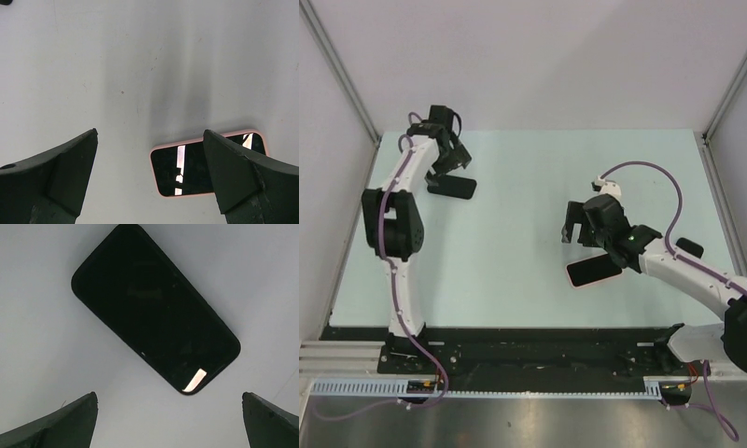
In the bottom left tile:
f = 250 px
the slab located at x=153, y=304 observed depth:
8.3 in
